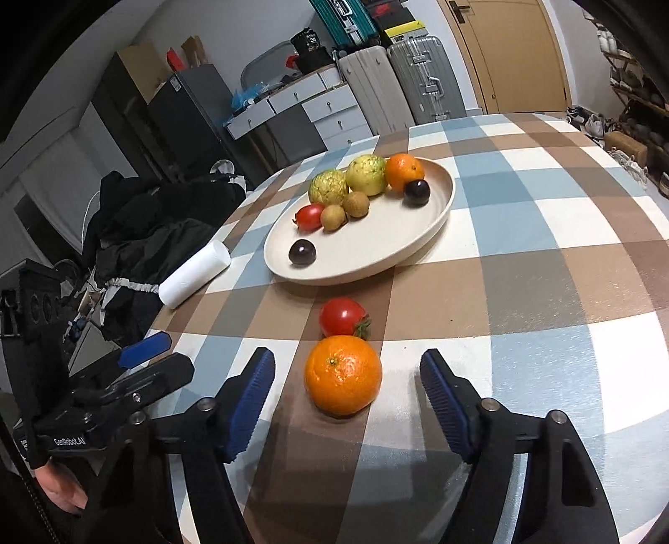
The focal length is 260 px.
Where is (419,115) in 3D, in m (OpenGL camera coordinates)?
(0.448, 1.087, -1.280)

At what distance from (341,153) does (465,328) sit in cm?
44.8

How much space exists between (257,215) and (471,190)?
0.346m

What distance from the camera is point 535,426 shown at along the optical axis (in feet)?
0.199

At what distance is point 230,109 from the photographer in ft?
5.362

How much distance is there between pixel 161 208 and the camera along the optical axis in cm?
59.9

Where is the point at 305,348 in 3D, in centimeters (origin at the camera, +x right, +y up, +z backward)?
(-2.9, -4.1, -17.7)

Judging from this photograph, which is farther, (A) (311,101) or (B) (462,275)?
(A) (311,101)

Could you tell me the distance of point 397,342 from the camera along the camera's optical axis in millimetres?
151

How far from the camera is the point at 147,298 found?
56.1cm

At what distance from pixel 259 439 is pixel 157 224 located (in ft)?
2.371

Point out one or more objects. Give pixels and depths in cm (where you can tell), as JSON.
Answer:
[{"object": "plate", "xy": [376, 260]}, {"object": "checked counter", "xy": [543, 260], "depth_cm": 13.7}, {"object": "loose tomato", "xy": [343, 316], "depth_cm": 14.9}, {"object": "loose orange", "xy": [343, 375], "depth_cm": 11.5}]

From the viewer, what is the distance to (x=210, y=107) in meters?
1.445

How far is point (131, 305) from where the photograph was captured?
56.9 cm

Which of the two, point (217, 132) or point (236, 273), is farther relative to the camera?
point (217, 132)

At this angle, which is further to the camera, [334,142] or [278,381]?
[334,142]

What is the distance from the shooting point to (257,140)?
185.3cm

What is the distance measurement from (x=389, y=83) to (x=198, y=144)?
5.087 feet
